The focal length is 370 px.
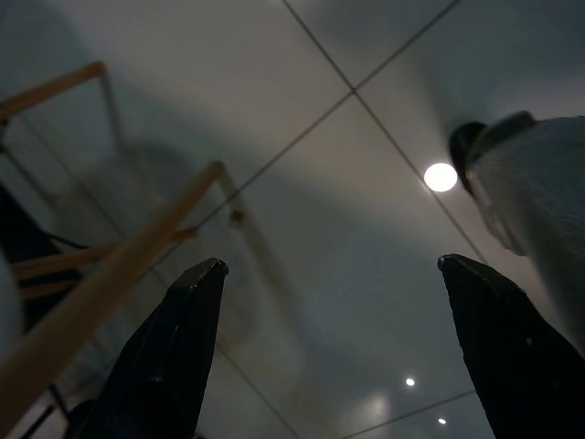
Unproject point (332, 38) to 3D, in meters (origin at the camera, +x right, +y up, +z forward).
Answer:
(0.053, 0.270, 0.556)

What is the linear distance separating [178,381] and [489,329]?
6.7 cm

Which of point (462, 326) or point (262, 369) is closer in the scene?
point (462, 326)

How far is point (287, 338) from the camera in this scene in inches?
31.82

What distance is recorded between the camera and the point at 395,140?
0.568 meters

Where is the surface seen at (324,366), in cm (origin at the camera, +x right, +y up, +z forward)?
(6.2, -32.2, 81.3)

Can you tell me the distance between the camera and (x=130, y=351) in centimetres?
7.0

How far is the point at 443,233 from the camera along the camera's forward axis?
0.597m

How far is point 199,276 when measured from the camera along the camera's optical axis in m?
0.090

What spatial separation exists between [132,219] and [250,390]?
1.538 ft

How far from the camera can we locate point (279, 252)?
704 millimetres

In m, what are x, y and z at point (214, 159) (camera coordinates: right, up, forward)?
(-0.153, 0.110, 0.689)

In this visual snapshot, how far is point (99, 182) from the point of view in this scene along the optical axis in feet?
2.650

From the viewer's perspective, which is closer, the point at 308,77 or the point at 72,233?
the point at 308,77

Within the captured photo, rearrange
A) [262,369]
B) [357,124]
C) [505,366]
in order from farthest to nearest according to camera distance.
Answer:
[262,369] > [357,124] > [505,366]

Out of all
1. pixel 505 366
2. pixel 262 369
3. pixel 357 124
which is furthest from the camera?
pixel 262 369

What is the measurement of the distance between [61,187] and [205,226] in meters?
0.378

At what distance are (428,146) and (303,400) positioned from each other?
61.9 cm

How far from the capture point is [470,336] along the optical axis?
0.091 m

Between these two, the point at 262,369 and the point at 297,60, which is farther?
the point at 262,369

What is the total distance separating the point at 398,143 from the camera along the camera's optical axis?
568 millimetres

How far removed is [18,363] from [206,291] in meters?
0.291

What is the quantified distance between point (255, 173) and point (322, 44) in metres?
0.236
